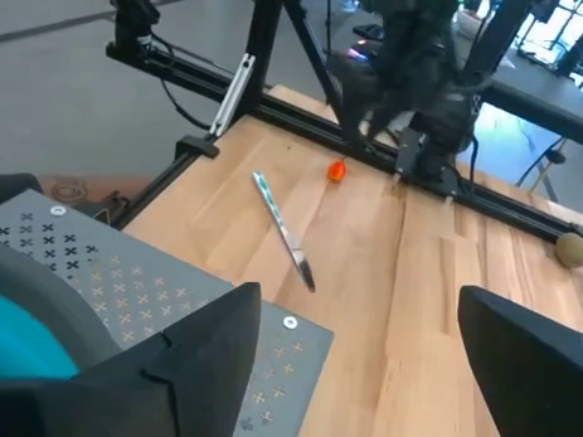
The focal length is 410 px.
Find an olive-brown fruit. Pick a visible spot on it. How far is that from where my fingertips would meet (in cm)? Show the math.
Where the fingertips would meet: at (368, 299), depth ≈ 10.9 cm
Olive-brown fruit: at (573, 249), depth ≈ 73.1 cm
Forward = object depth - fingertip depth = 73.1 - 10.9 = 62.2 cm
Right of the fingertips ≈ 43.1 cm
Down from the fingertips ≈ 1.8 cm
Distance = √(forward² + right² + down²) = √(62.2² + 43.1² + 1.8²) = 75.7 cm
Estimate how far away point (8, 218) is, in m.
0.258
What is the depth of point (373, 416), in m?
0.405
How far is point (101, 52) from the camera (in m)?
2.547
